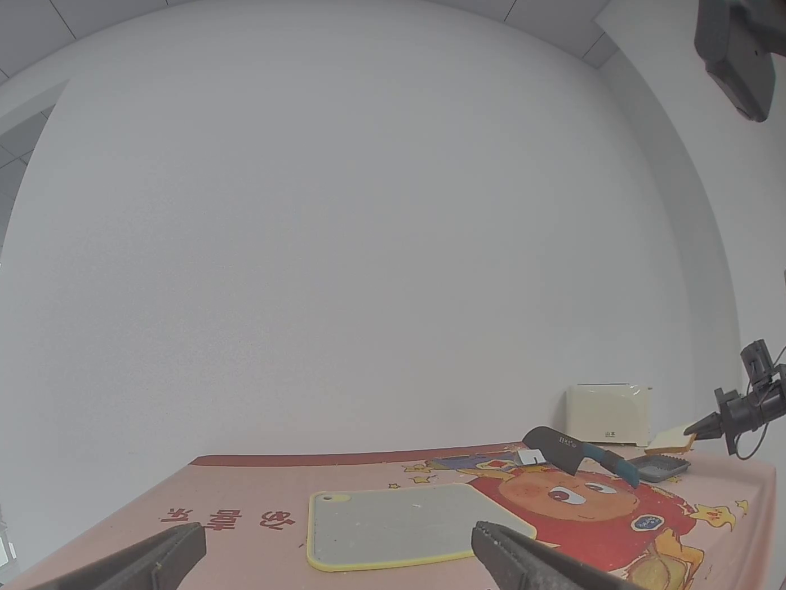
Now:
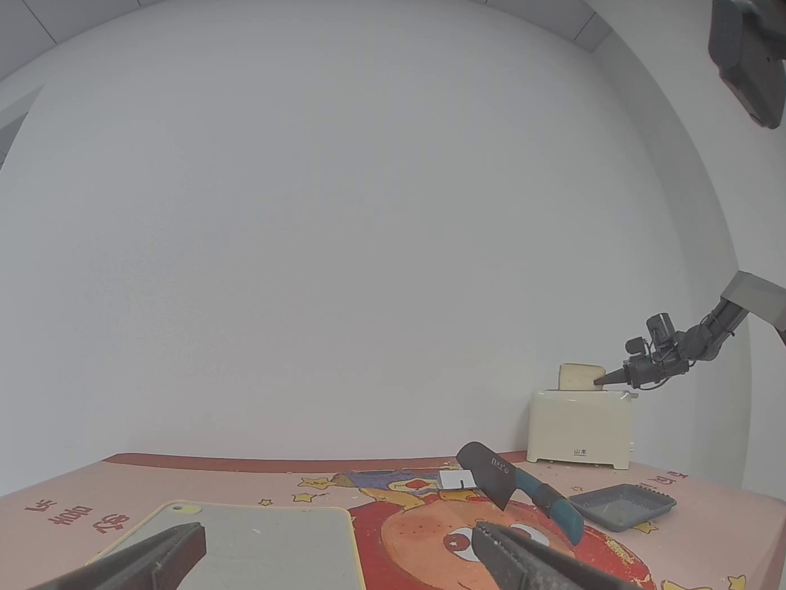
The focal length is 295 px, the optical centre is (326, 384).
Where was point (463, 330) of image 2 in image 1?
[511, 335]
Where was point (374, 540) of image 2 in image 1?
[504, 500]
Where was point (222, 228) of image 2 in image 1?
[301, 237]
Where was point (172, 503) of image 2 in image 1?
[316, 495]
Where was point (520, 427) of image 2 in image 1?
[558, 416]
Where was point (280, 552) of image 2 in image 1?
[452, 515]
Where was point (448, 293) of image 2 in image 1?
[499, 303]
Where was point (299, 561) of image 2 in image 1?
[471, 518]
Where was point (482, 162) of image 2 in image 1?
[520, 186]
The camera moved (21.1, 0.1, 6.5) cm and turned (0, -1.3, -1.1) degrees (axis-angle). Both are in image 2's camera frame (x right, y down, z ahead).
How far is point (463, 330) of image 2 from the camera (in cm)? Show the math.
Match in image 1: (511, 335)
Lens distortion: too large to triangulate
Depth by eye ~ 65.9 cm
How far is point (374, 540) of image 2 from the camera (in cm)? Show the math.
Match in image 1: (504, 500)
Lens distortion: too large to triangulate
Depth by eye ~ 30.1 cm
